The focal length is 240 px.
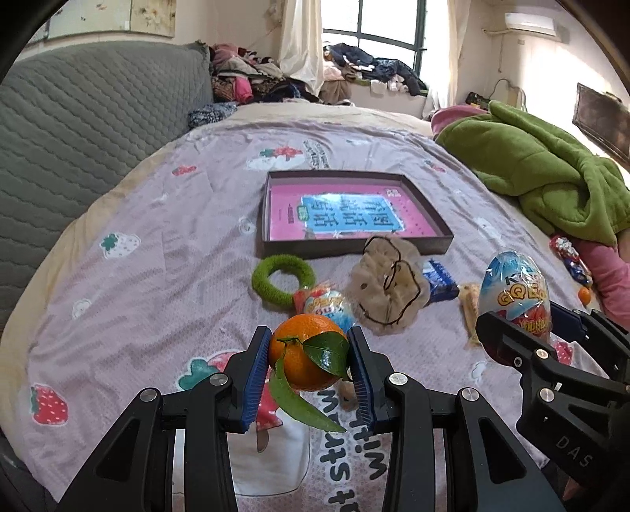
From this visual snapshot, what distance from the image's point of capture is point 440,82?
6.278 ft

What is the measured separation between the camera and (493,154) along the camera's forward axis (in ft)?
1.86

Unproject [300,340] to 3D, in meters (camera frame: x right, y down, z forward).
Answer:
(-0.005, 0.030, 0.101)

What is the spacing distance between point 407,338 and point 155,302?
0.30 metres

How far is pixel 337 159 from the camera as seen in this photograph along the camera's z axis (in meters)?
0.59

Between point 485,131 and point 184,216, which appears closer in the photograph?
point 184,216

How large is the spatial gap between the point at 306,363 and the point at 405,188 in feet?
1.61

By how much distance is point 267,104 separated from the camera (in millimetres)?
1322

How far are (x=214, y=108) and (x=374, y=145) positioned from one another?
3.196ft

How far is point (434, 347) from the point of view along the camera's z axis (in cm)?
22.7

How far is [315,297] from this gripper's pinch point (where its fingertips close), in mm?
102

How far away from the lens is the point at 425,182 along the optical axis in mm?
539

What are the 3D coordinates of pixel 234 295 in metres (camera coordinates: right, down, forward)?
(-0.090, 0.029, 0.276)

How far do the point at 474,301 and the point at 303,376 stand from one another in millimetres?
258

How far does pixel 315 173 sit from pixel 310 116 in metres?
0.82

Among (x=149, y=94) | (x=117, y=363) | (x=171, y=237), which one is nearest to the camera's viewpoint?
(x=117, y=363)

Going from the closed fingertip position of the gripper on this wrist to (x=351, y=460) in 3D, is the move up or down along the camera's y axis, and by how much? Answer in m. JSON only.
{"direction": "down", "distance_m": 0.123}

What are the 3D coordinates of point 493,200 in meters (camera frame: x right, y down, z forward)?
(0.483, -0.184, 0.490)

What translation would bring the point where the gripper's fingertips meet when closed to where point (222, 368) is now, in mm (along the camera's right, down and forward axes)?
(-85, 59, 78)

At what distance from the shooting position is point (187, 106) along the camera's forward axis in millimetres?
964

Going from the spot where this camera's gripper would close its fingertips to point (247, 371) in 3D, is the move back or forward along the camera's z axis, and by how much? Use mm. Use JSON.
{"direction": "back", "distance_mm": 49}

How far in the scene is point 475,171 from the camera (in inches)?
24.99

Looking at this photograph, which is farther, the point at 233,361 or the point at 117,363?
the point at 117,363

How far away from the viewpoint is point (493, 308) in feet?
0.35

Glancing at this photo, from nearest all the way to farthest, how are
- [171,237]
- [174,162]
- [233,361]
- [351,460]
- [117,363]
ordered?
1. [233,361]
2. [351,460]
3. [117,363]
4. [171,237]
5. [174,162]

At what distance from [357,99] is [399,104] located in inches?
21.00

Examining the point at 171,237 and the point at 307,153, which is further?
the point at 307,153
